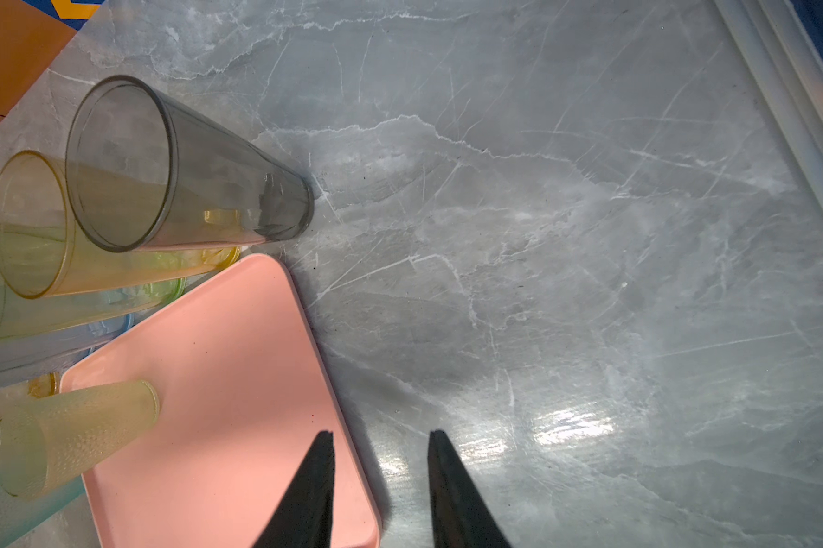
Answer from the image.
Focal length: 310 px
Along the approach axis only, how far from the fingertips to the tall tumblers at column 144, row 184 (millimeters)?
approx. 141 mm

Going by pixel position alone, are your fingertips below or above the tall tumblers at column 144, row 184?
below

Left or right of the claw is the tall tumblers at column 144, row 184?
left

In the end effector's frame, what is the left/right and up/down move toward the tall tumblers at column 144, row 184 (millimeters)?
159 mm left / 45 mm up

